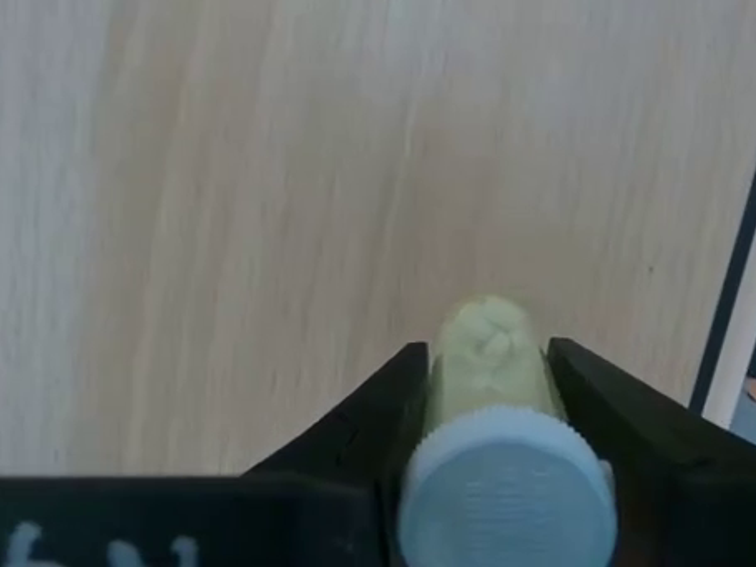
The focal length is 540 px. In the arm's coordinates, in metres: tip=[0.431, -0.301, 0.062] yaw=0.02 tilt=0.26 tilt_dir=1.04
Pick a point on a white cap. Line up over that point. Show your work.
White cap: at (507, 507)
Where the gripper would land: (487, 363)
Error right in the image: about -0.009 m (as if seen from straight overhead; perspective puts the point's pixel right of the landing spot)
Error up in the image: about -0.002 m
Image right, in the arm's axes = (cos(yaw), sin(yaw)) = (cos(0.02), sin(0.02)) = (1.000, 0.020)
Image up, in the arm's axes = (-sin(yaw), cos(yaw)) = (-0.020, 1.000)
Move = error right * image right + error up * image up = -0.009 * (1.000, 0.020) + (-0.002) * (-0.020, 1.000) = (-0.009, -0.002) m
New position = tip + move = (0.431, -0.301) + (-0.009, -0.002) = (0.422, -0.303) m
Distance to move = sqrt((-0.009)^2 + (-0.002)^2) = 0.009 m
Lined up to begin with (within 0.02 m)? 0.009 < 0.02, so yes
